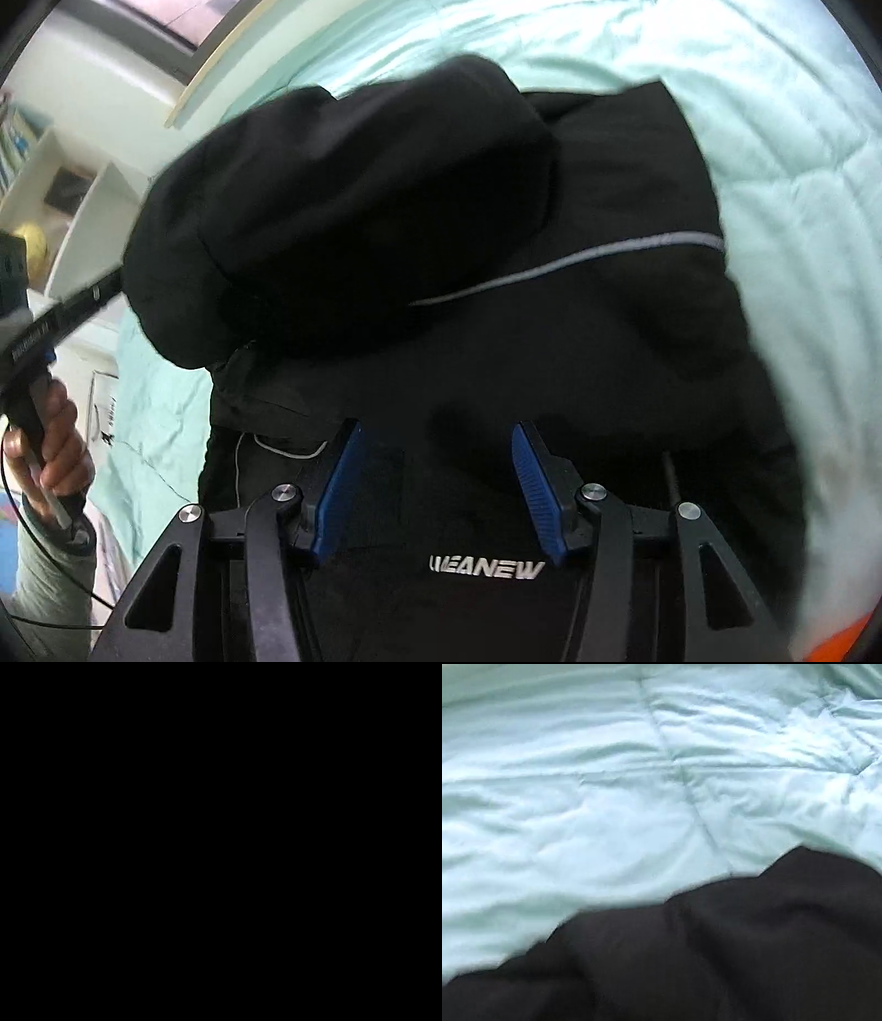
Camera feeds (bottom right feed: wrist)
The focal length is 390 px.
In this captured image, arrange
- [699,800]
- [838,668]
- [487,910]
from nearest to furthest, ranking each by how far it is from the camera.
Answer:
1. [487,910]
2. [699,800]
3. [838,668]

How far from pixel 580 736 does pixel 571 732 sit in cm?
1.8

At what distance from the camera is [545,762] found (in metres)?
0.497

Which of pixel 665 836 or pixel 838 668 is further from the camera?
pixel 838 668

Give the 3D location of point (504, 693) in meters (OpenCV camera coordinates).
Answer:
(-0.270, -0.268, 0.594)

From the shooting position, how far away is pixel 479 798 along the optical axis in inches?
17.37

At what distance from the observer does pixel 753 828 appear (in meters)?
0.464

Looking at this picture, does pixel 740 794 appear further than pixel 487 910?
Yes

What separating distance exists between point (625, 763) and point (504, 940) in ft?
0.919

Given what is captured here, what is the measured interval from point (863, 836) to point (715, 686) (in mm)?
379

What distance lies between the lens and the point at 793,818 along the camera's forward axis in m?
0.477

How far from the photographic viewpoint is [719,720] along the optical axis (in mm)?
600

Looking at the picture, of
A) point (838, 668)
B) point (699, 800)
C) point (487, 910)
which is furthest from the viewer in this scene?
point (838, 668)

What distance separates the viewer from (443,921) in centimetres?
32.7

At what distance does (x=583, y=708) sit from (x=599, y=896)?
35.4cm

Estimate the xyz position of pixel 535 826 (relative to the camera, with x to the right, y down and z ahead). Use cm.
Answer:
(-14.2, -2.2, 42.1)

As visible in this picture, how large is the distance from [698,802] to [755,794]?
0.083m

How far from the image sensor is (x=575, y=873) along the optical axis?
38.5 cm

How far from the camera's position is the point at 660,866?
40.6cm

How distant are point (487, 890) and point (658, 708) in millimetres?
393

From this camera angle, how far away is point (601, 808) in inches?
17.79

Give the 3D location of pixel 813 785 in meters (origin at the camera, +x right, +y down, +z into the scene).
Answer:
(0.211, -0.088, 0.519)

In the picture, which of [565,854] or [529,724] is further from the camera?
[529,724]
